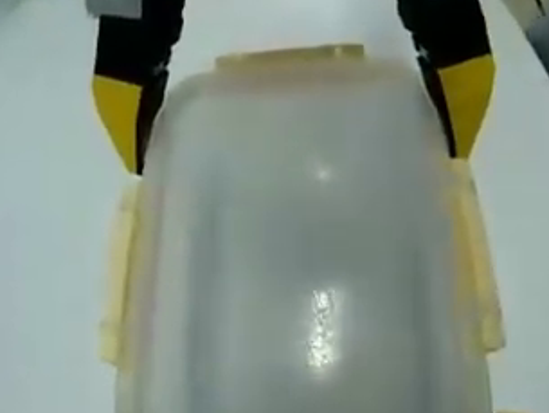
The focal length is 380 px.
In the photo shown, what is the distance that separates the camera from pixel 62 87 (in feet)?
0.964

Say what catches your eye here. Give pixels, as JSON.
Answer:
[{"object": "container", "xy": [301, 320]}]

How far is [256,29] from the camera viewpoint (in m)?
0.281

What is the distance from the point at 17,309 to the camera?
0.198 metres

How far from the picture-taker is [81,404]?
0.165 metres

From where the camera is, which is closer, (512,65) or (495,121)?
(495,121)

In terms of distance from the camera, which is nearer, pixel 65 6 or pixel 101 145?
pixel 101 145

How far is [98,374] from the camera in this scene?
0.172 meters

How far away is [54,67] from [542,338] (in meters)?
0.439

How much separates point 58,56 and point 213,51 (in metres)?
0.184

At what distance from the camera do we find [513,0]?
1539 mm

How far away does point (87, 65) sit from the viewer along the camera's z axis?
0.301 metres

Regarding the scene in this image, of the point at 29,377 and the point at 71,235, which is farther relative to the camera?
the point at 71,235

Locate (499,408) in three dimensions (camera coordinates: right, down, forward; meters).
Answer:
(0.104, 0.091, 0.136)

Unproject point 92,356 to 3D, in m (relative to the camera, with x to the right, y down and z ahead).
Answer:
(-0.099, 0.077, 0.177)

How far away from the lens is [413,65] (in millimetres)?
241

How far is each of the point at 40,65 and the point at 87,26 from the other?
0.064m

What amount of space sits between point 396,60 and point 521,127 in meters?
0.097
